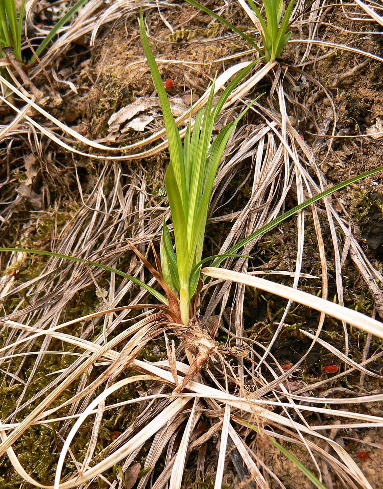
From where this photo was taken, how far away is the exposed root at (197, 351)? A rough figure will do.
Answer: 8 inches.
What's the range from the camera to the narrow grass leaf at (166, 113)? A rough figure will do.
Answer: 7 inches.
Now find how far the narrow grass leaf at (166, 113) is from point (90, 251). A rough figure will do.
Answer: 4 inches.
Distance between the exposed root at (197, 351) and the young sedge plant at (189, 183) please
A rough figure will do.
Answer: 3 inches.
From this vantage point, how far off is the young sedge plant at (189, 183)? A rough figure will do.
Answer: 8 inches.
